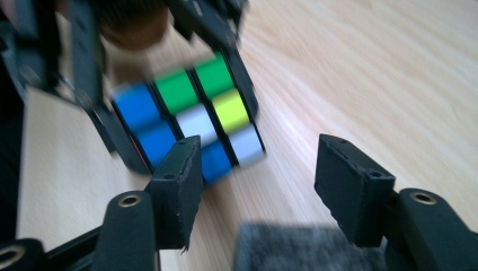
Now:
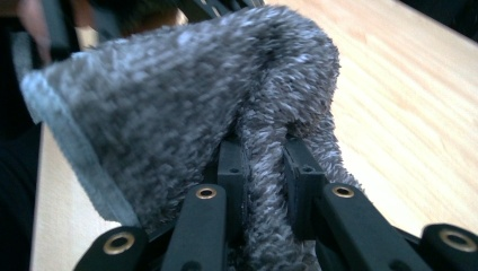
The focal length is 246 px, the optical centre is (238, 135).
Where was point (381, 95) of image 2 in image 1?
[387, 63]
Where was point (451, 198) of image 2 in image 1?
[463, 167]
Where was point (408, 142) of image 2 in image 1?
[417, 111]
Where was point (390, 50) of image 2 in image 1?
[397, 15]
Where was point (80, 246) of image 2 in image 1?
[67, 227]
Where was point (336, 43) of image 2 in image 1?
[338, 10]
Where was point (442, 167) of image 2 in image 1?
[454, 136]
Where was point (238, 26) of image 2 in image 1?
out of view
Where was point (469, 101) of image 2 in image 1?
out of view
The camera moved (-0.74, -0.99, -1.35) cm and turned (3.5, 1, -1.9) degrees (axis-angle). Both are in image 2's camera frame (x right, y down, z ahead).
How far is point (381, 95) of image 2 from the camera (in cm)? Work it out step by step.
In image 1: (387, 63)
Lens distortion: small
Corrected for the turn = (387, 63) rotated by (-3.5, -1, 1.9) degrees = (381, 84)
Shift in y = 84 − 95 = -11 px
Pixels from centre = 84 − 135 = -51 px
Depth = (focal length × move down − pixels from centre × move ahead) ÷ shift = (246 × (-0.99) − (-51) × (-1.35)) ÷ (-11) = (-243.54 − 68.85) ÷ (-11) = -312.39 ÷ (-11) = 28.4 cm
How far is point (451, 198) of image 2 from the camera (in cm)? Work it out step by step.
In image 1: (463, 167)
Lens distortion: small
Corrected for the turn = (463, 167) rotated by (-3.5, -1, 1.9) degrees = (456, 189)
Shift in y = 189 − 198 = -9 px, too small to triangulate
Depth by eye ≈ 20.6 cm
